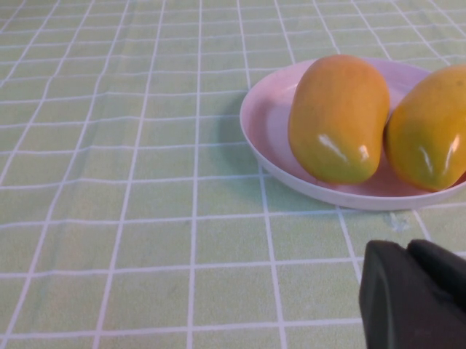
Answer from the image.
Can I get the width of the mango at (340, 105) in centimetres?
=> 6.2
